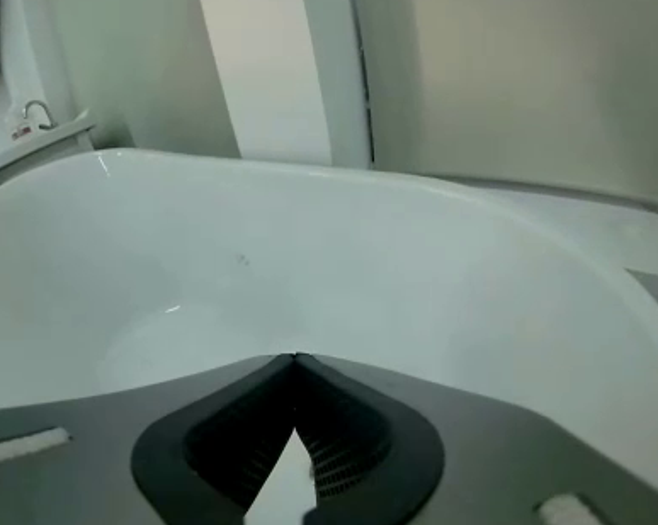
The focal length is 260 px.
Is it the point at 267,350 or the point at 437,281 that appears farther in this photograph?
the point at 267,350

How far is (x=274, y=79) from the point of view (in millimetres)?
337

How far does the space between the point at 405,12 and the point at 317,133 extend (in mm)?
284

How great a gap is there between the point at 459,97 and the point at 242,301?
0.632 metres

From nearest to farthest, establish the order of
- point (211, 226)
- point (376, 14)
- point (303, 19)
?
point (303, 19) < point (376, 14) < point (211, 226)

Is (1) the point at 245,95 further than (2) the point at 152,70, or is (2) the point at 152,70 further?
(2) the point at 152,70

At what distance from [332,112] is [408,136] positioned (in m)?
0.194

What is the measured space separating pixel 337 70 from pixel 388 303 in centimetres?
39.2

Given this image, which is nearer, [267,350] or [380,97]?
[380,97]

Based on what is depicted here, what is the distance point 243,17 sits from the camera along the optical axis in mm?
278

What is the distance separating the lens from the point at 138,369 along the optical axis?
0.573m

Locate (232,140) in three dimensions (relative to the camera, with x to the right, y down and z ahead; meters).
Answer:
(-0.275, -0.348, 0.645)

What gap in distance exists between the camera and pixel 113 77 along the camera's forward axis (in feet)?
2.172

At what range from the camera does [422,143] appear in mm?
476

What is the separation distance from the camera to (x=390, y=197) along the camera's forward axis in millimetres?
343

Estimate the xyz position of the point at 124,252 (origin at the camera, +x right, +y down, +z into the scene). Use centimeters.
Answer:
(-61.8, -1.3, 64.3)

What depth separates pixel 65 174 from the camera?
549 millimetres

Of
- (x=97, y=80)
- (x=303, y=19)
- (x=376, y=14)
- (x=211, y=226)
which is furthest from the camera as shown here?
(x=97, y=80)

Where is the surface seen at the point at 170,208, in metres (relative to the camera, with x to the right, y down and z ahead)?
(-0.408, -0.133, 0.577)

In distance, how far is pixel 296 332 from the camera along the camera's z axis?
1.813ft

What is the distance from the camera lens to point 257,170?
1.401 feet

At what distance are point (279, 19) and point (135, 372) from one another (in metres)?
0.859

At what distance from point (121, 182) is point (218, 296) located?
18.22 inches
